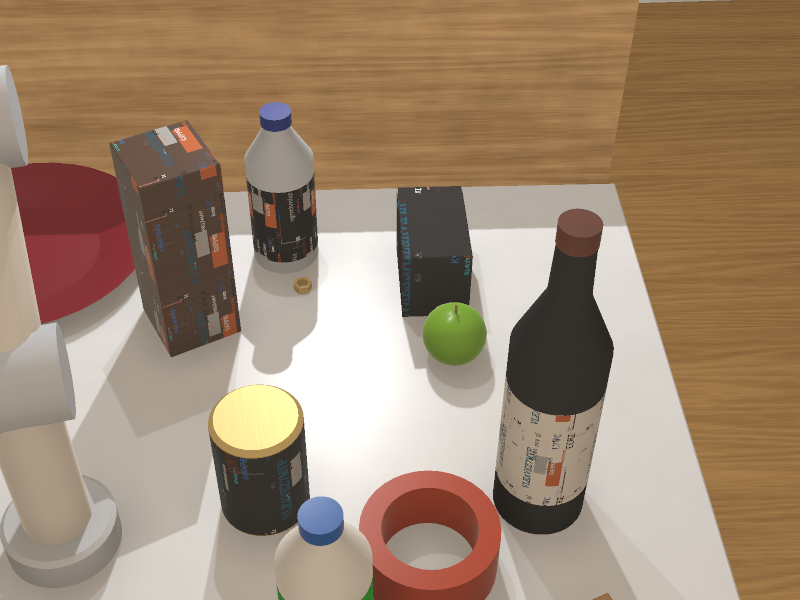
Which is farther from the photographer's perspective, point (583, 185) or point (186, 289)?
point (583, 185)

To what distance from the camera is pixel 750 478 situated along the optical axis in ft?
6.91

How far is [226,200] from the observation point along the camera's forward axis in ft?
4.05

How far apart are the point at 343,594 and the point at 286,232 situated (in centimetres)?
45.8

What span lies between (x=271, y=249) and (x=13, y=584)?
16.08 inches

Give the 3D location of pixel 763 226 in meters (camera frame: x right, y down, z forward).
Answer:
(0.857, -0.173, 2.641)

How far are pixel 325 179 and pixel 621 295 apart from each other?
39.1 cm

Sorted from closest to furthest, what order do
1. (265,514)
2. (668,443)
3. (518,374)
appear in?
(518,374), (265,514), (668,443)

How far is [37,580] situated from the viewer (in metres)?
0.87

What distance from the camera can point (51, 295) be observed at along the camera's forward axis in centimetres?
111.6

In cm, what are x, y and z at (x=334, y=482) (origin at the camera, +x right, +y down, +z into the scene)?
(-5.6, 15.6, 95.7)

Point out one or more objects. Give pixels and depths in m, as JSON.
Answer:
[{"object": "bottle", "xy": [323, 556], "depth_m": 0.735}]

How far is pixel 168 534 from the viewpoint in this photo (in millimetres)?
917

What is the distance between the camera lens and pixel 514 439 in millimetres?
858

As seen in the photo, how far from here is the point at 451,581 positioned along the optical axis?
83.3 cm

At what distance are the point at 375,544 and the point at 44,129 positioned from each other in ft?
2.19

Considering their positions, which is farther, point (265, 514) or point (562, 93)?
point (562, 93)

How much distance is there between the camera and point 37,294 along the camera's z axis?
111.6cm
